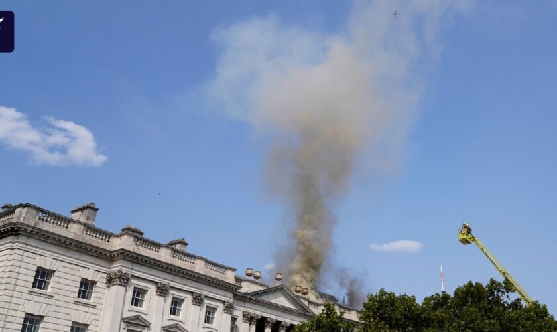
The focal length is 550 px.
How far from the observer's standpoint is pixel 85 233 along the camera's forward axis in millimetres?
40750

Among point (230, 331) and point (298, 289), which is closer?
point (230, 331)

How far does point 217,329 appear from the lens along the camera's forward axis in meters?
46.7

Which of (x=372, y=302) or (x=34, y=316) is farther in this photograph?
(x=372, y=302)

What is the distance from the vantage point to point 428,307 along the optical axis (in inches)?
1793

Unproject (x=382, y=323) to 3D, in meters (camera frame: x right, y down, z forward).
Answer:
(8.15, 12.32, 42.94)

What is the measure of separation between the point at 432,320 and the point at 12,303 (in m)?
31.0

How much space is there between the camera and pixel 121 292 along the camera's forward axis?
40.6m

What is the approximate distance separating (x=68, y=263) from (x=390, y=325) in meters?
25.1

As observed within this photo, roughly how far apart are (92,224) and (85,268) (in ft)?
12.6

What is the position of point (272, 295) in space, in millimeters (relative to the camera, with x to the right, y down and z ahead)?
(-621, 12781, 53906)

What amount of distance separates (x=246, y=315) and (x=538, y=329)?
24718 millimetres

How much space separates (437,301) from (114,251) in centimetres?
2750

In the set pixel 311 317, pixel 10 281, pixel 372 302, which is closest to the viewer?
pixel 10 281

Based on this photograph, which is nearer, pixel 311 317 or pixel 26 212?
pixel 26 212

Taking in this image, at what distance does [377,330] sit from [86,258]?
74.1ft

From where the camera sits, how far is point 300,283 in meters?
76.8

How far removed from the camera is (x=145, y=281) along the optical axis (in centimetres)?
4266

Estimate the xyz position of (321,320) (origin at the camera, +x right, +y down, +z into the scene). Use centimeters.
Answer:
(316, 1138, 4038)

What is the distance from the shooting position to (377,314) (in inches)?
1759

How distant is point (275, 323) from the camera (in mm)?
54219

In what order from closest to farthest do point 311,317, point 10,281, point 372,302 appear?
point 10,281, point 372,302, point 311,317

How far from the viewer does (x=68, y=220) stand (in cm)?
3981
